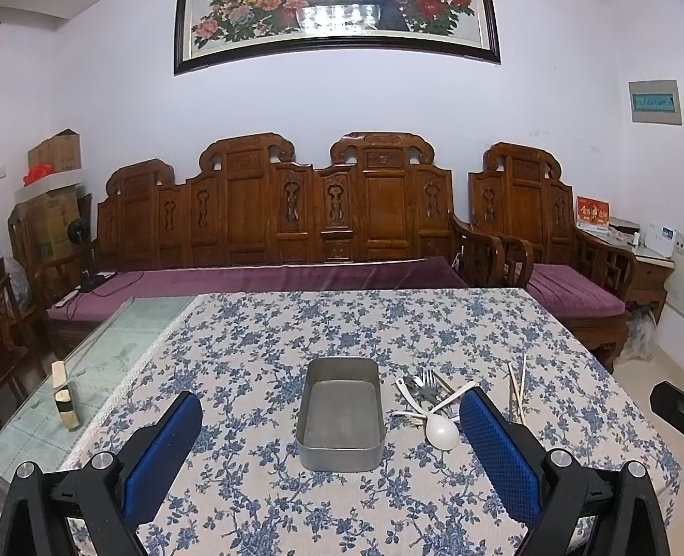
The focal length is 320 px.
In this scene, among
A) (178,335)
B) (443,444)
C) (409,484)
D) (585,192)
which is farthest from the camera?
(585,192)

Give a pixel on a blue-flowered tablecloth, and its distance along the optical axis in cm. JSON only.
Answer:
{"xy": [331, 520], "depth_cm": 31.0}

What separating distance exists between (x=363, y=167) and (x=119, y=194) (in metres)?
1.465

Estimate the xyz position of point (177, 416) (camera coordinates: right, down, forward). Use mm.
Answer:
(-56, 46, 90)

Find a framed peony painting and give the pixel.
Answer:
(331, 3)

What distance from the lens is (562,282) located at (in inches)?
48.34

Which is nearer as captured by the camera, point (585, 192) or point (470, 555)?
point (470, 555)

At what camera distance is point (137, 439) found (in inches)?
2.84

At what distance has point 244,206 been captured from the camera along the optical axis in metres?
1.566

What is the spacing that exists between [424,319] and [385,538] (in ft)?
1.865

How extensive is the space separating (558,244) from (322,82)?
155.5 centimetres

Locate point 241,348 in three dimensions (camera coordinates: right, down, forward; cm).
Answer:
(-22.8, 15.7, 68.0)

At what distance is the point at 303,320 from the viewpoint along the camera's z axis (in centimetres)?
80.3

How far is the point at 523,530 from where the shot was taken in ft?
0.840

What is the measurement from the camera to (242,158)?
1.525m

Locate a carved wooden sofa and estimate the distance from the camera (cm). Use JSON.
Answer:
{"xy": [279, 209], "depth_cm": 156.6}

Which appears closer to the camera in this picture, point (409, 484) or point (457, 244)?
point (409, 484)

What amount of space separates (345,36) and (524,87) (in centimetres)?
102.8

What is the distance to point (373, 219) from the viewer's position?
5.130ft

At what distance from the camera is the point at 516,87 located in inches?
53.74
